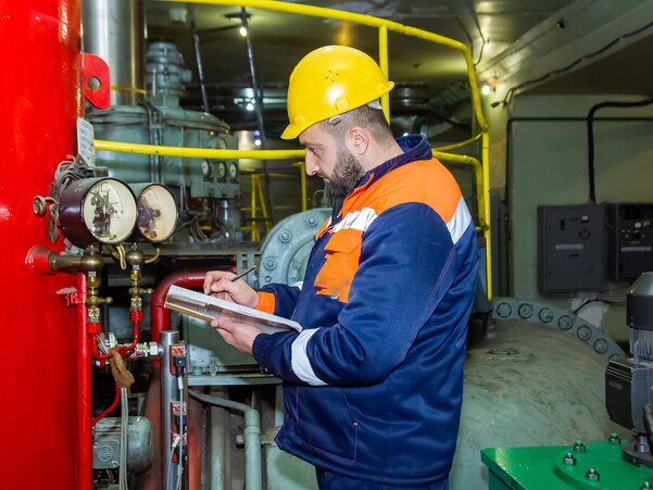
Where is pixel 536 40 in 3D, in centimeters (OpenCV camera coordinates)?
(216, -210, 672)

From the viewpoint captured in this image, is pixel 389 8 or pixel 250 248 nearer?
pixel 250 248

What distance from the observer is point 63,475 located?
1.64 meters

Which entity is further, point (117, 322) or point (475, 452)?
point (117, 322)

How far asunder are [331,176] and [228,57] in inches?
263

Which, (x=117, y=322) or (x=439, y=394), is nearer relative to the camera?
(x=439, y=394)

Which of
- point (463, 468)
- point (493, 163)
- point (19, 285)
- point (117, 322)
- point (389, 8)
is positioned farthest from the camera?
point (493, 163)

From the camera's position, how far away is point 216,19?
21.3ft

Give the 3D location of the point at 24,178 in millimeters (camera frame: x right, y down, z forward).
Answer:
(-681, -149, 1466)

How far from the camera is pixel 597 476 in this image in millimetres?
1369

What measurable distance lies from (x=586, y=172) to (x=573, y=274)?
1.15 m

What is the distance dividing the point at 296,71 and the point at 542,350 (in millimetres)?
2315

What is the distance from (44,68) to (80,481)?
1.02 metres

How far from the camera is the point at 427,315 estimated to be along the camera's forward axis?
1.48 meters

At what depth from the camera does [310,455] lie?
1.67 m

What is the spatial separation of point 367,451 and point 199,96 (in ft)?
25.3

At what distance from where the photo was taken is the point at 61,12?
164 cm

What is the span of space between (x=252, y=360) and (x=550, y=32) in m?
5.13

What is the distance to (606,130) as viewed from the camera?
282 inches

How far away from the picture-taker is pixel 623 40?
533 cm

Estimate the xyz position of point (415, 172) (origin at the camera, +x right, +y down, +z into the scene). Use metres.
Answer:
(0.22, -0.18, 1.60)

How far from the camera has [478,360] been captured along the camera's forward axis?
3251mm

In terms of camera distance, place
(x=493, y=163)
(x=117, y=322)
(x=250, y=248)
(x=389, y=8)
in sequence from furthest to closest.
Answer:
(x=493, y=163) → (x=389, y=8) → (x=117, y=322) → (x=250, y=248)
